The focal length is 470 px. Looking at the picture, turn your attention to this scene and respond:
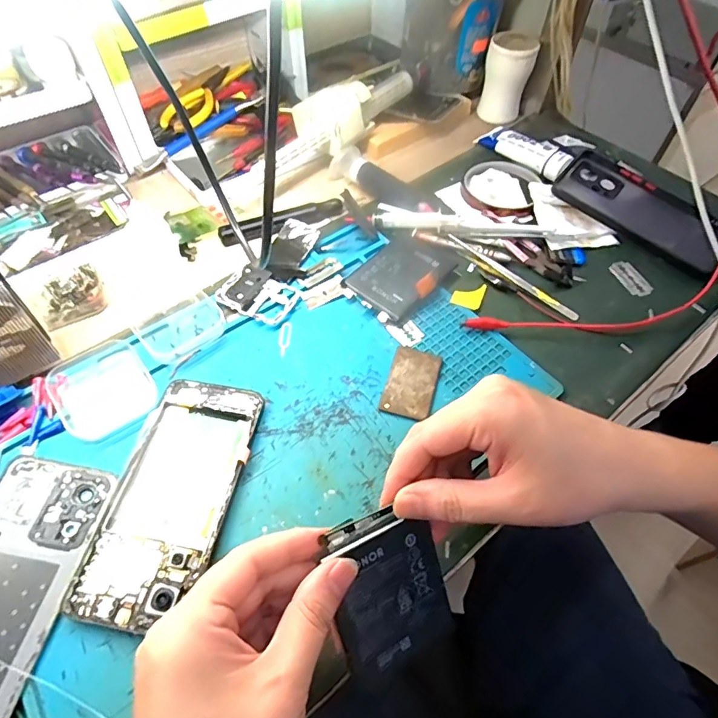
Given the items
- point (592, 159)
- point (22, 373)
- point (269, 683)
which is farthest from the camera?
point (592, 159)

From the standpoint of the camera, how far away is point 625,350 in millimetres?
383

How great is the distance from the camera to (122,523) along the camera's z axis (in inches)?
11.60

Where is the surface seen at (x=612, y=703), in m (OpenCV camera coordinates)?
(0.219, 0.297, 0.408)

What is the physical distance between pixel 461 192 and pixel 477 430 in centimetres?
33.9

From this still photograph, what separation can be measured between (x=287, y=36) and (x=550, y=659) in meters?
0.700

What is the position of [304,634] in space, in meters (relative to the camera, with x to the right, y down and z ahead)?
(-0.023, 0.118, 0.202)

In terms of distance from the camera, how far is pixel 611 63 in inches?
40.55

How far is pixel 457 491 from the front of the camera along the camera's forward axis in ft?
0.773

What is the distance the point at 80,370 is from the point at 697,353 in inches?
21.38

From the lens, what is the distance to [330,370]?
369mm

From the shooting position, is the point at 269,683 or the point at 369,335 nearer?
the point at 269,683

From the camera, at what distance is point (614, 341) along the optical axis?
1.277 feet

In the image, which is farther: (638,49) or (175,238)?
(638,49)

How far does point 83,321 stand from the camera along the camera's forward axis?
15.69 inches

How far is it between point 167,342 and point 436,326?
21.8 cm

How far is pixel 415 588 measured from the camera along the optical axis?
253mm

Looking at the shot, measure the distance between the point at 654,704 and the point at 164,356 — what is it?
1.672 feet

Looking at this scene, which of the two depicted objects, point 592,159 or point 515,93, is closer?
point 592,159

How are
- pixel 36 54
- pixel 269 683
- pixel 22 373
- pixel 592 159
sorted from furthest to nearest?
pixel 592 159, pixel 36 54, pixel 22 373, pixel 269 683

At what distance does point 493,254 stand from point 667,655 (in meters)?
0.428

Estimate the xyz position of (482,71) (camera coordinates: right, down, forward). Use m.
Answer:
(0.147, -0.341, 0.562)

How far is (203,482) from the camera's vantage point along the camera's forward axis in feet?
1.021
